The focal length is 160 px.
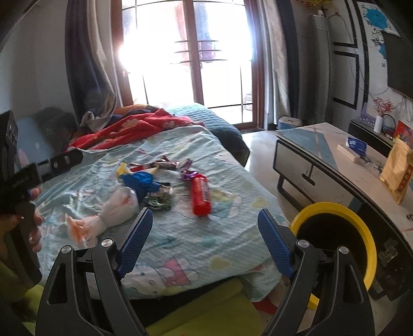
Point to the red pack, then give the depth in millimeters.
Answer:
(202,196), 291 millimeters

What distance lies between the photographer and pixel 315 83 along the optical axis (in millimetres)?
1539

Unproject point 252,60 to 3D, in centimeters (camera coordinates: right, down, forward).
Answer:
(60.7, -140.3, 162.3)

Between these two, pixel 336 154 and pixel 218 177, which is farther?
pixel 336 154

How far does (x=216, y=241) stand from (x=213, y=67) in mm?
1924

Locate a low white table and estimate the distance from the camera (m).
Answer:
[335, 165], 0.583 m

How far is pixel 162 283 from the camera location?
0.184 metres

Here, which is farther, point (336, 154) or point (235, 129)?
point (235, 129)

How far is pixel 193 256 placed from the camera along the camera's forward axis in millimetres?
217

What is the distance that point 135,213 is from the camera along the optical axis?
10.93 inches

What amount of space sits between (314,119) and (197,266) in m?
2.416

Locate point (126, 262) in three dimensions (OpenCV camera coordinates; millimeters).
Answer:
(-43, 50, 67)

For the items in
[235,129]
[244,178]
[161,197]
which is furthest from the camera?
[235,129]

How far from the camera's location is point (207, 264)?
0.206m

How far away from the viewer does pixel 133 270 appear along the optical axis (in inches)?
7.64

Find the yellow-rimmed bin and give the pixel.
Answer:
[335, 233]

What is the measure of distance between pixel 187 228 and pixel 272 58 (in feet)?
6.696

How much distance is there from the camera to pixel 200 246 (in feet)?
0.757

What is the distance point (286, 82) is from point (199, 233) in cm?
194.5

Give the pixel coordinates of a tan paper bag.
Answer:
[398,170]

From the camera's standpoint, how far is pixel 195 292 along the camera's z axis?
20.7 centimetres
